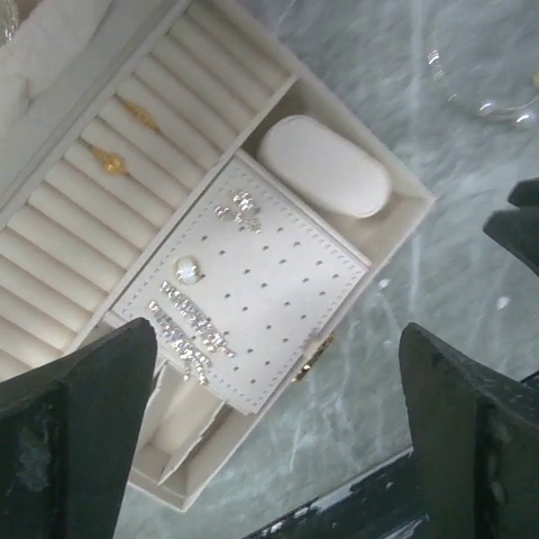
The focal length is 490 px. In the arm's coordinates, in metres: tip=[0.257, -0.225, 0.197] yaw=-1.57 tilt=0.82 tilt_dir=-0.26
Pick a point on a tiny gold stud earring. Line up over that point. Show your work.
Tiny gold stud earring: at (110, 160)
Spot straight below the gripper: (230, 283)
Offset right in the image: about -0.058 m
Offset up in the image: about 0.062 m
Image right, in the arm's axes = (cos(yaw), sin(yaw)) = (cos(-1.57), sin(-1.57)) = (0.001, -1.000)
Image up, in the arm's axes = (-sin(yaw), cos(yaw)) = (1.000, 0.001)
Move = offset right * image right + offset up * image up = -0.058 * (0.001, -1.000) + 0.062 * (1.000, 0.001) = (0.062, 0.058) m
New position = tip + move = (0.257, -0.225) + (0.062, 0.058) = (0.319, -0.167) m
Distance to move = sqrt(0.062^2 + 0.058^2) = 0.085 m
Lined up already (within 0.02 m)? 0.085 >= 0.02, so no
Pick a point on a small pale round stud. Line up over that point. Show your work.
Small pale round stud: at (190, 274)
Spot straight below the gripper: (230, 283)
Offset right in the image: about -0.020 m
Offset up in the image: about 0.005 m
Image right, in the arm's axes = (cos(yaw), sin(yaw)) = (cos(-1.57), sin(-1.57)) = (0.001, -1.000)
Image up, in the arm's axes = (-sin(yaw), cos(yaw)) = (1.000, 0.001)
Move = offset right * image right + offset up * image up = -0.020 * (0.001, -1.000) + 0.005 * (1.000, 0.001) = (0.005, 0.020) m
New position = tip + move = (0.257, -0.225) + (0.005, 0.020) = (0.262, -0.205) m
Distance to move = sqrt(0.005^2 + 0.020^2) = 0.021 m
Lined up already (within 0.02 m)? 0.021 >= 0.02, so no
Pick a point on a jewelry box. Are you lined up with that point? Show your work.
Jewelry box: at (124, 218)
Spot straight below the gripper: (230, 283)
Offset right in the image: about -0.053 m
Offset up in the image: about 0.033 m
Image right, in the arm's axes = (cos(yaw), sin(yaw)) = (cos(-1.57), sin(-1.57)) = (0.001, -1.000)
Image up, in the arm's axes = (-sin(yaw), cos(yaw)) = (1.000, 0.001)
Move = offset right * image right + offset up * image up = -0.053 * (0.001, -1.000) + 0.033 * (1.000, 0.001) = (0.033, 0.053) m
New position = tip + move = (0.257, -0.225) + (0.033, 0.053) = (0.290, -0.172) m
Distance to move = sqrt(0.033^2 + 0.053^2) = 0.062 m
Lined up (within 0.02 m)? 0.062 >= 0.02, so no
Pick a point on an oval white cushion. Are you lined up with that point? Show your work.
Oval white cushion: at (316, 160)
Spot straight below the gripper: (230, 283)
Offset right in the image: about 0.044 m
Offset up in the image: about 0.064 m
Image right, in the arm's axes = (cos(yaw), sin(yaw)) = (cos(-1.57), sin(-1.57)) = (0.001, -1.000)
Image up, in the arm's axes = (-sin(yaw), cos(yaw)) = (1.000, 0.001)
Move = offset right * image right + offset up * image up = 0.044 * (0.001, -1.000) + 0.064 * (1.000, 0.001) = (0.064, -0.044) m
New position = tip + move = (0.257, -0.225) + (0.064, -0.044) = (0.321, -0.269) m
Distance to move = sqrt(0.064^2 + (-0.044)^2) = 0.078 m
Lined up (within 0.02 m)? 0.078 >= 0.02, so no
